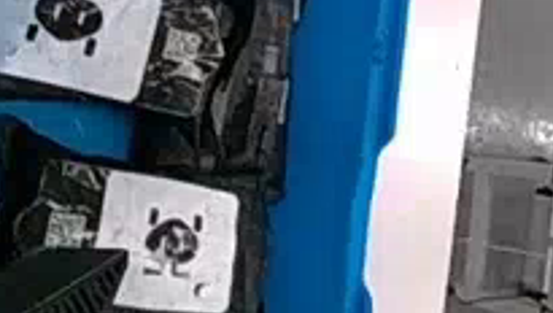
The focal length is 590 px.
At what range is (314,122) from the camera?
33.8 cm

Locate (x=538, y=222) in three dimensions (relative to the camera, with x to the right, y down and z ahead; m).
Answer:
(0.989, 0.252, 2.148)

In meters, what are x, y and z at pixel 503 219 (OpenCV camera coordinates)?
(0.798, 0.224, 2.014)

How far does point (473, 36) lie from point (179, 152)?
0.986 ft

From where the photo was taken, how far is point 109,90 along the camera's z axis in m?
0.246

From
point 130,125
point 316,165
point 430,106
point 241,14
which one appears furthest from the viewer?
point 430,106

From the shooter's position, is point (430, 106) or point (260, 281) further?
point (430, 106)

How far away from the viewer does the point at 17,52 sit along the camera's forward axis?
23.6 centimetres

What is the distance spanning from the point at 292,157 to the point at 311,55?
0.062 m

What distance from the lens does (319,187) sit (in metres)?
0.335

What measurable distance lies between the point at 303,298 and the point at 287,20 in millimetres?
156

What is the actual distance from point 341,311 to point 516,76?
1910mm

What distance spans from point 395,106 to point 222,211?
108 millimetres

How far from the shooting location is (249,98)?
0.311 metres

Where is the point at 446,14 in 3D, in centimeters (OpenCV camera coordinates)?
(13.9, -11.5, 45.5)

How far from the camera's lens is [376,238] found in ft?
1.426

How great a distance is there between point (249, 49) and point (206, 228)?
3.70 inches

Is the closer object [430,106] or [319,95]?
[319,95]

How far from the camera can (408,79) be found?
1.429ft

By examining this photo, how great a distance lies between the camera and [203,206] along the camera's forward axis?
0.285 metres

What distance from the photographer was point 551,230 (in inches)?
81.17

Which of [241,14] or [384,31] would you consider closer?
[241,14]

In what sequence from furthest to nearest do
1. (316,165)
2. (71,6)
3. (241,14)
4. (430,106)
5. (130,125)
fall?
(430,106) > (316,165) > (130,125) > (241,14) > (71,6)
